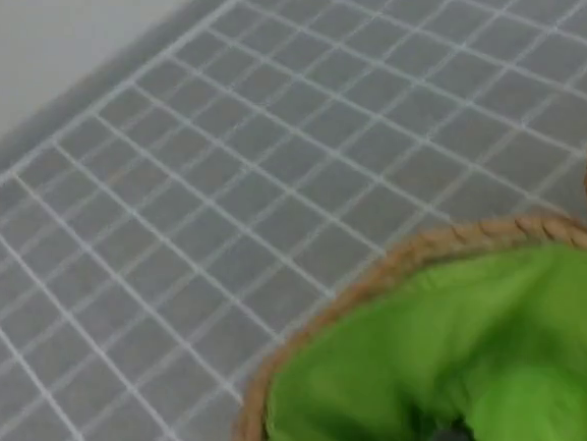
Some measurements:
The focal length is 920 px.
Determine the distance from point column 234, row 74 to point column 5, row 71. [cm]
It comes to 18.9cm.
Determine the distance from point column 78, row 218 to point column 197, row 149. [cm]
It comes to 10.4cm.
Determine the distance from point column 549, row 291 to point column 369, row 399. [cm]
It comes to 8.3cm.
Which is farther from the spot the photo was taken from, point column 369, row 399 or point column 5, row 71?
Point column 5, row 71 is deeper.
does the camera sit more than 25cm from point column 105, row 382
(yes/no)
yes
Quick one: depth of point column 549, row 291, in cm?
34.9cm from the camera.
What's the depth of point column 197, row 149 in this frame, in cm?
72.0cm.
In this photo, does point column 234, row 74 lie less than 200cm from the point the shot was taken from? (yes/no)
yes
